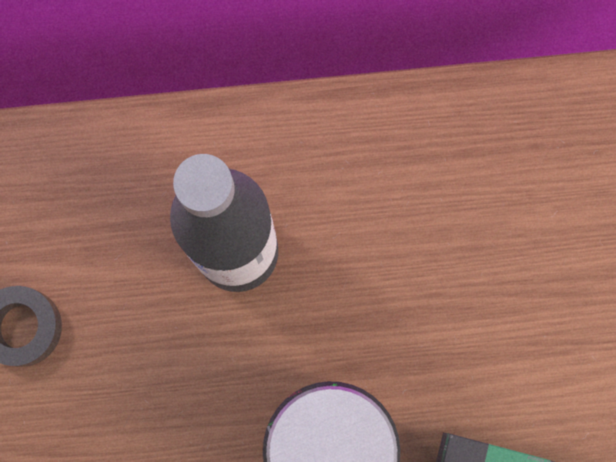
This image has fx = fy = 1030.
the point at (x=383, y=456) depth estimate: 60.2cm
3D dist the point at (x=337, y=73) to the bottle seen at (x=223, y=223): 57.1cm
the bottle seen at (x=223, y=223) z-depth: 56.6cm
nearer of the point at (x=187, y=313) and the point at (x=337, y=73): the point at (x=187, y=313)
